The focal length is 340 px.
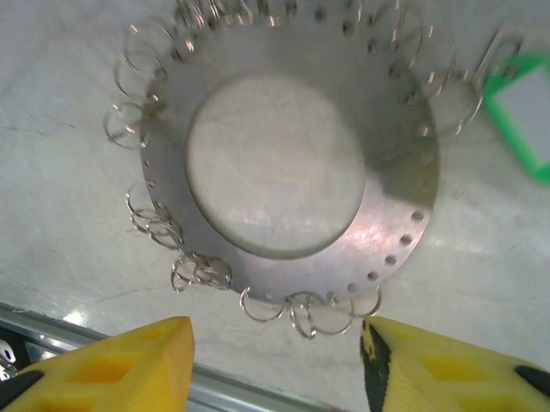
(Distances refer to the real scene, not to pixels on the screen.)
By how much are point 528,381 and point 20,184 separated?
275 millimetres

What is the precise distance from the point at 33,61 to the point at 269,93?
0.457 ft

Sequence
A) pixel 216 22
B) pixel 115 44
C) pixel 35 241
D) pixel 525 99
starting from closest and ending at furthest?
pixel 525 99
pixel 216 22
pixel 115 44
pixel 35 241

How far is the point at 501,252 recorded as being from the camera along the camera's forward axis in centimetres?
13.1

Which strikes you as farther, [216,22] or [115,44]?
[115,44]

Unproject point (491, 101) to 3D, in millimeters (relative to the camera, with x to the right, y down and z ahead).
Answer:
(76, -36, 115)

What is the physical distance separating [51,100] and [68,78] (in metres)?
0.021

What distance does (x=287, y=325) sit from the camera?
18.4 centimetres

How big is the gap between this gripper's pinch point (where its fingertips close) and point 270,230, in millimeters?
77

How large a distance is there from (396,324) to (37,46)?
0.216 m

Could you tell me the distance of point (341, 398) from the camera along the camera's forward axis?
0.617 feet

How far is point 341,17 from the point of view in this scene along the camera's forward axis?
0.123 meters

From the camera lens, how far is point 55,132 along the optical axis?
196 mm

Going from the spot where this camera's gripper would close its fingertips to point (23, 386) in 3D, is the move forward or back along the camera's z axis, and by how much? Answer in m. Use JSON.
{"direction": "back", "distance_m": 0.034}

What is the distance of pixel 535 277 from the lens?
0.426 feet

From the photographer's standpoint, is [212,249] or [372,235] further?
[212,249]

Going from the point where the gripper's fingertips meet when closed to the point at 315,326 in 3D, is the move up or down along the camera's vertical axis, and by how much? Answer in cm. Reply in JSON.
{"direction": "down", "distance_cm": 2.8}

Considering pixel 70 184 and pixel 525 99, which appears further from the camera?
pixel 70 184

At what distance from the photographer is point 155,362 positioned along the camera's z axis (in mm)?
67

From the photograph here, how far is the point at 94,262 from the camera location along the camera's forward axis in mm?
226

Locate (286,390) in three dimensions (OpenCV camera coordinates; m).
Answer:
(0.009, 0.111, 0.202)

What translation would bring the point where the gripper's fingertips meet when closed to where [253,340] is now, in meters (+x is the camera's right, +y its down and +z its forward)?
(-0.011, 0.043, 0.104)

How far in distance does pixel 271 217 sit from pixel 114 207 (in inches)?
3.96

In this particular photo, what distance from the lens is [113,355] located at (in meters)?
0.071

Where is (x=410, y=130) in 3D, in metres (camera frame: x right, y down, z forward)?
(0.053, -0.029, 0.128)

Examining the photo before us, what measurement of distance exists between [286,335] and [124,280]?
0.113m

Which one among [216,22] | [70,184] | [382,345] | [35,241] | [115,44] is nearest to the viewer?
[382,345]
